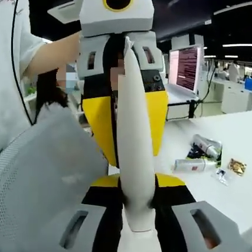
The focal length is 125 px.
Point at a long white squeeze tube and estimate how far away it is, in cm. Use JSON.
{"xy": [132, 155], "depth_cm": 7.3}
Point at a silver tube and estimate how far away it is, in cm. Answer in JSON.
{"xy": [192, 165], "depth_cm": 30.0}
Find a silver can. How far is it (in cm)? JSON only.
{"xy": [208, 145], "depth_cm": 35.6}
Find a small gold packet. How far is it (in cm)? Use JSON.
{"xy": [238, 167], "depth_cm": 27.6}
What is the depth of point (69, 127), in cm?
27.5
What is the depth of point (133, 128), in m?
0.073
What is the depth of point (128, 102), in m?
0.074
